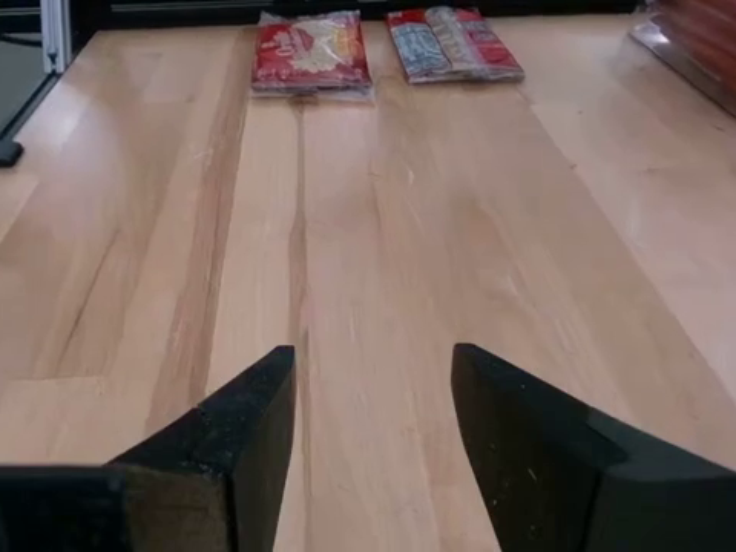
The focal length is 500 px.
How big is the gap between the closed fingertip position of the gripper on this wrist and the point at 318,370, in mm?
126

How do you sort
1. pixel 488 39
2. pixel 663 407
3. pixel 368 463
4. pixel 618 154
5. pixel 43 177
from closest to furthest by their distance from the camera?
pixel 368 463
pixel 663 407
pixel 43 177
pixel 618 154
pixel 488 39

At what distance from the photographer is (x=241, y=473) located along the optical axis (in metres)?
0.062

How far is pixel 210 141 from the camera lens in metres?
0.368

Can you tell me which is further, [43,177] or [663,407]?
[43,177]

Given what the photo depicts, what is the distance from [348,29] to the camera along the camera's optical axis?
0.492 metres

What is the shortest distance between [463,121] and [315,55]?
0.506ft

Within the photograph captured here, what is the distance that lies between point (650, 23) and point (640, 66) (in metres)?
0.061

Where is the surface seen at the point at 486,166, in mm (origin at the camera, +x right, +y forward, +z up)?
(81, 354, 76)

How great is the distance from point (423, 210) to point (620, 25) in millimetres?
400

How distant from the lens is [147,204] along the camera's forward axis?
313 mm

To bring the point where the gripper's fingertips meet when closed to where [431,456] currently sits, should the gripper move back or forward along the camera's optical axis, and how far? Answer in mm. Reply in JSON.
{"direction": "forward", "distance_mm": 95}

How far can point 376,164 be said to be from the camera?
1.155 ft

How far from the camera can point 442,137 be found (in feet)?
1.251

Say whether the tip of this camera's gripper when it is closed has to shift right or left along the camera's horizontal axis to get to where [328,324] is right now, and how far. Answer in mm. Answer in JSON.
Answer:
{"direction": "left", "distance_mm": 21}

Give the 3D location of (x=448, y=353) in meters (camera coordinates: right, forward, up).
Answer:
(0.037, 0.241, -0.037)

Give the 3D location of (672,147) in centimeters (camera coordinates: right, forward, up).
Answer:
(21.9, 37.8, 9.3)

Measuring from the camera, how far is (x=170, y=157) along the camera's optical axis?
13.84 inches

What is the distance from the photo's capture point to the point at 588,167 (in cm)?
35.7

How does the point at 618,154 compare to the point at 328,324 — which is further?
the point at 618,154

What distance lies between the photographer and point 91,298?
25.5cm

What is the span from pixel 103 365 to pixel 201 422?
0.190m

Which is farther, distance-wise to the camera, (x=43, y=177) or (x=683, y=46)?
(x=683, y=46)

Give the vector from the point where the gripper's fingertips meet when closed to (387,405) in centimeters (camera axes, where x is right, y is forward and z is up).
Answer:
(0.7, 11.0, -3.7)

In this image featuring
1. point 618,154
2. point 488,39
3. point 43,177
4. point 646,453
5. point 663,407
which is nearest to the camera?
point 646,453

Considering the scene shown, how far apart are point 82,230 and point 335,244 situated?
0.515 feet

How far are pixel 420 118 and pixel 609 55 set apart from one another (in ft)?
0.749
